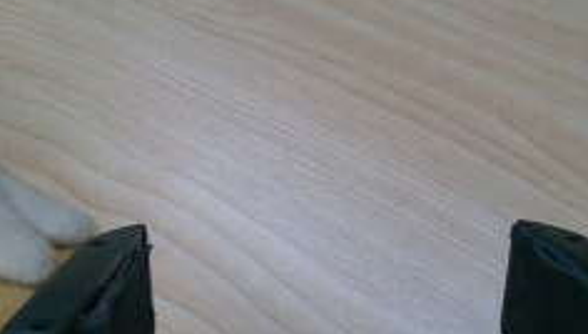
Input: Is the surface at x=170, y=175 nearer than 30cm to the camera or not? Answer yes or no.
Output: Yes
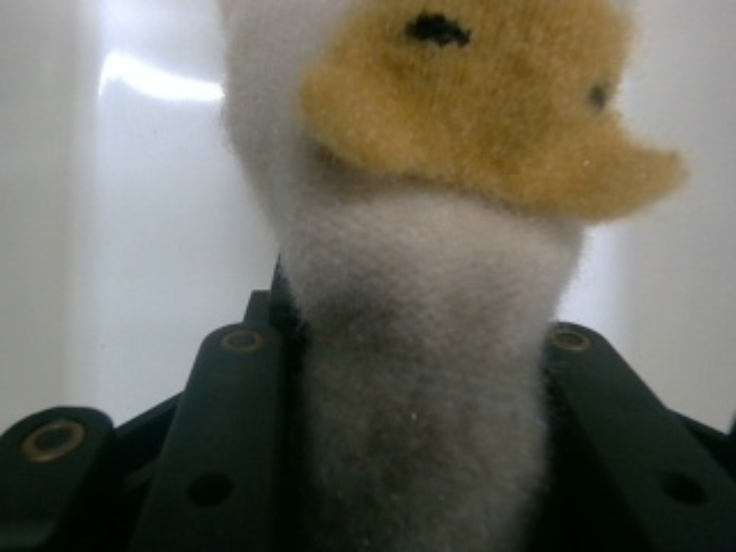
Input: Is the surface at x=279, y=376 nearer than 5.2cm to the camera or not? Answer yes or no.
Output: No
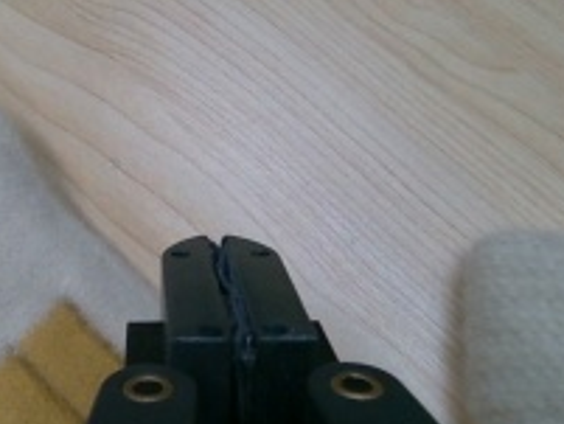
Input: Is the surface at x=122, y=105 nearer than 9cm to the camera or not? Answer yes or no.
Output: No
